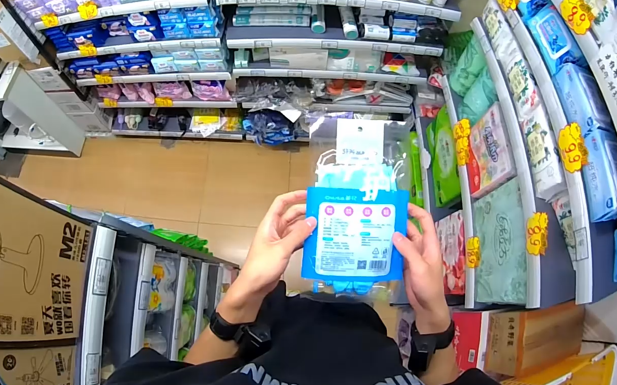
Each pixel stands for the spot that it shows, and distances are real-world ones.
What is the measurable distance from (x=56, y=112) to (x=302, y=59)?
1.52 meters

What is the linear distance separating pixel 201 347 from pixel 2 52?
180.4 centimetres

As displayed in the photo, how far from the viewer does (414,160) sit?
4.967ft

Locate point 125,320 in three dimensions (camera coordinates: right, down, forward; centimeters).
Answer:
(-35.6, 27.8, 52.8)

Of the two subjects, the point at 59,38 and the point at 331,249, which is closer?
the point at 331,249

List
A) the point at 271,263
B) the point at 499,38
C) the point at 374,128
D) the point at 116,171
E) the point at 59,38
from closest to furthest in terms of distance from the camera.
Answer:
the point at 271,263, the point at 374,128, the point at 499,38, the point at 59,38, the point at 116,171

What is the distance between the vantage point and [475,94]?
963 mm

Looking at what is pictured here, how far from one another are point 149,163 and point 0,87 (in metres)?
1.05

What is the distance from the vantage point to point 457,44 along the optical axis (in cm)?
125.4

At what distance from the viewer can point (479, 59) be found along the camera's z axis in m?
0.89

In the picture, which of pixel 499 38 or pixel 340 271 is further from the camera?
pixel 499 38

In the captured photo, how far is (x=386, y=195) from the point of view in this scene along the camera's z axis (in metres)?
0.44

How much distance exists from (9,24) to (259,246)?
1387mm

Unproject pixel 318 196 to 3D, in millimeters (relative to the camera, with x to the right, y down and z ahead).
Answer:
(14, 5, 437)

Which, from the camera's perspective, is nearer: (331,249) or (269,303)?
(331,249)

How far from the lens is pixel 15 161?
1642 mm

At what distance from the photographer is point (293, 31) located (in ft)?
3.54

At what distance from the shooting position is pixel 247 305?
0.41m

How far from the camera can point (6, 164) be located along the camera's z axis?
163.6cm

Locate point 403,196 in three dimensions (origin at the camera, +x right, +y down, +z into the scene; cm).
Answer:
(13.6, 0.9, 43.7)

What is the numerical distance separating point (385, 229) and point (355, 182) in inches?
3.14

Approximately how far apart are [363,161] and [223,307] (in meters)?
0.28

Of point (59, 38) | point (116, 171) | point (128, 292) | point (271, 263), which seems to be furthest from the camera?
point (116, 171)
